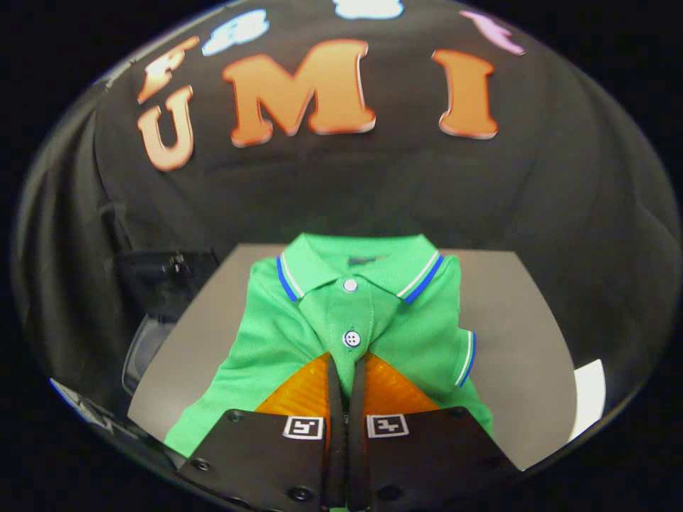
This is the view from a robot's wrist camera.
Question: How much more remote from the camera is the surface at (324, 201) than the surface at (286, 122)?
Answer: About 5.6 inches

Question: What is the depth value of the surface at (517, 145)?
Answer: About 17.5 inches

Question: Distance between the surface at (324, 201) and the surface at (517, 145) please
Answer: About 23.8 inches

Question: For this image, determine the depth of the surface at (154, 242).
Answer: About 32.5 inches

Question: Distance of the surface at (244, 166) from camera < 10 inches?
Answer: No

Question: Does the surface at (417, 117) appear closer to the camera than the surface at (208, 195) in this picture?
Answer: Yes

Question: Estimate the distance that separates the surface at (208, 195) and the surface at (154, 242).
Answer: About 18.8 inches

